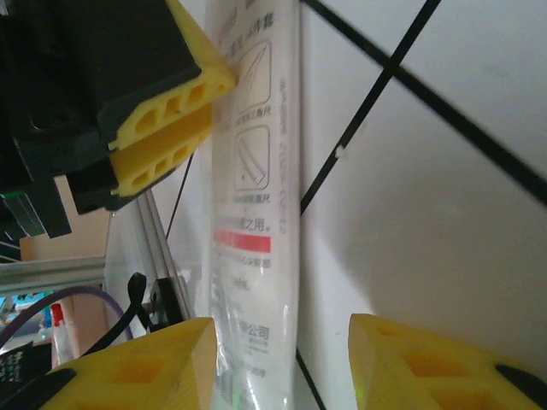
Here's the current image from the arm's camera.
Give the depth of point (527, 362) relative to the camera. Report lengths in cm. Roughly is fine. 7
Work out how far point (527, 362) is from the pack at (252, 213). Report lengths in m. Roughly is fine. 0.09
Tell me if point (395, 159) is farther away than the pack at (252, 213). no
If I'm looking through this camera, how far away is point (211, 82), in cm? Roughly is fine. 12
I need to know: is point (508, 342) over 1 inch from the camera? yes
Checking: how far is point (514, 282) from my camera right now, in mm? 69
